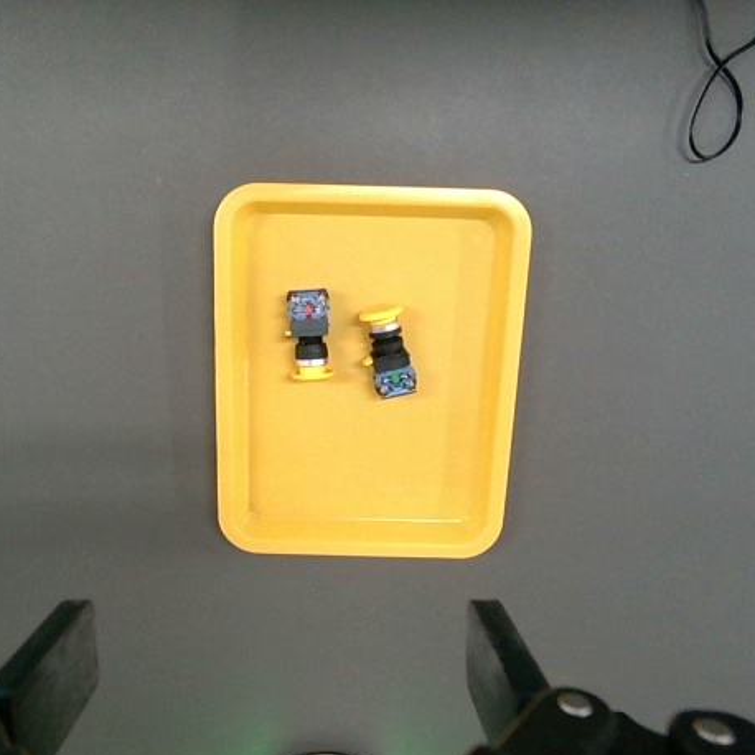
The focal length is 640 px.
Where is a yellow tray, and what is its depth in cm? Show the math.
Location: (330, 468)
Endpoints: (363, 553), (373, 186)
Apparent span = √((373 − 363)² + (553 − 186)²) = 367 px
Physical span ≈ 33.3 cm
Depth = focal length × physical span ÷ apparent span = 640 × 33.3 ÷ 367 = 58.1 cm
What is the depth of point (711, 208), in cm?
54.7
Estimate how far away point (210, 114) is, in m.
0.54
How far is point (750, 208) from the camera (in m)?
0.55
